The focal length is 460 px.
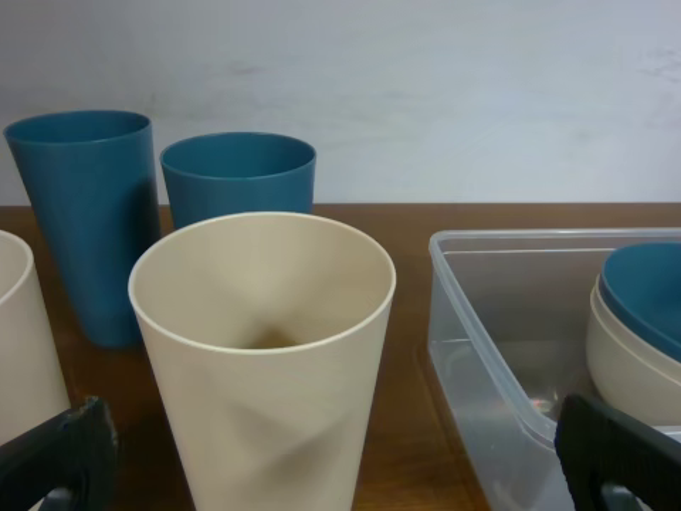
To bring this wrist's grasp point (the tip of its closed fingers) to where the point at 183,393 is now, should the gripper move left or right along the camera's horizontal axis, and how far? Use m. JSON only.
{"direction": "left", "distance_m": 0.050}

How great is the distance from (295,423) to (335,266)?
7.0 centimetres

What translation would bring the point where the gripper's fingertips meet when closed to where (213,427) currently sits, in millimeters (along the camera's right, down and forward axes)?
(-41, 23, 56)

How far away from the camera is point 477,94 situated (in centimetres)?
60.1

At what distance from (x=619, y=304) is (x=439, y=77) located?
0.395 meters

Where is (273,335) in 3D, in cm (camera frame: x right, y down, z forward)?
(-3.3, 3.9, 22.5)

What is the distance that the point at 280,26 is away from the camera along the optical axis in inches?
21.23

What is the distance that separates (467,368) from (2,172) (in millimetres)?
614

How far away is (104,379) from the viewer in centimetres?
34.0

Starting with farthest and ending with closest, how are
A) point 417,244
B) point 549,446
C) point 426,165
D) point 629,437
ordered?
point 426,165, point 417,244, point 549,446, point 629,437

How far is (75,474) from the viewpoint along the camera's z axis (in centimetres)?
8.1

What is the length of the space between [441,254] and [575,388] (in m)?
0.150

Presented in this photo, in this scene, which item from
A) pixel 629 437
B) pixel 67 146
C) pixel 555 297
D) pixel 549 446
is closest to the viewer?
pixel 629 437

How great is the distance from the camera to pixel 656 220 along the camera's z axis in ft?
2.131

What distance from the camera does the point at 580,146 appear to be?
2.143 ft

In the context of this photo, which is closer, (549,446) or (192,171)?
(549,446)

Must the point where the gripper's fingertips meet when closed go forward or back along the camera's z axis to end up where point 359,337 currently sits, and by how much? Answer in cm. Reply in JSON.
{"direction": "forward", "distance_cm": 4.9}

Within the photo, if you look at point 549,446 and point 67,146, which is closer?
point 549,446

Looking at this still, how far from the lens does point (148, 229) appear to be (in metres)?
0.344

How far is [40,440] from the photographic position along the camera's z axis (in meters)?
0.073

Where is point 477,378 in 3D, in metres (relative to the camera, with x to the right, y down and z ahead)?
(0.080, 0.071, 0.267)

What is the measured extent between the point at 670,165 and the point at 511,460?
2.140 ft

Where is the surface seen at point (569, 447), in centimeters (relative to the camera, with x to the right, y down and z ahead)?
(4.6, 3.8, 9.1)

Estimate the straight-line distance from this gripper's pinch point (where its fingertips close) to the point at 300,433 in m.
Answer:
0.064

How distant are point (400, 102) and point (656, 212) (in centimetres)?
42.1

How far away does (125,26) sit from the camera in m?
0.521

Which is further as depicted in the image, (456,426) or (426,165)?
(426,165)
